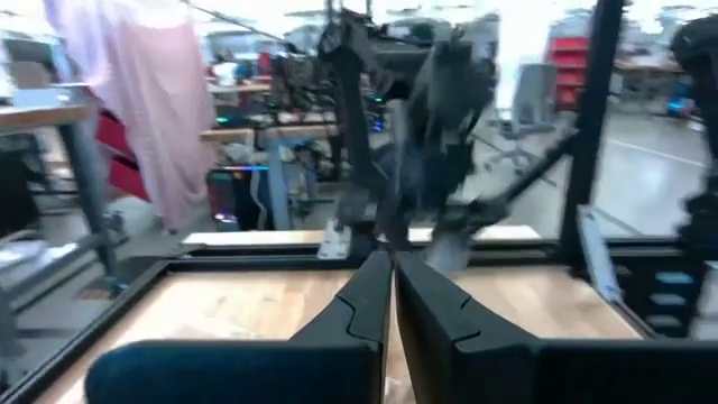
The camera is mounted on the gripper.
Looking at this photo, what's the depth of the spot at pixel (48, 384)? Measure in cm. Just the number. 42.8
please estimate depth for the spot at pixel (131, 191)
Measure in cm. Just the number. 289.4
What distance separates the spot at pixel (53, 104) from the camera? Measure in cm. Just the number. 159.9
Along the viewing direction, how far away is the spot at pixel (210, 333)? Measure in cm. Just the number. 50.4
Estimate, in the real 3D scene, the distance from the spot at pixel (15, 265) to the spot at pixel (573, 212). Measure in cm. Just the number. 198.3
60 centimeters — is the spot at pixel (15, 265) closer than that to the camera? No
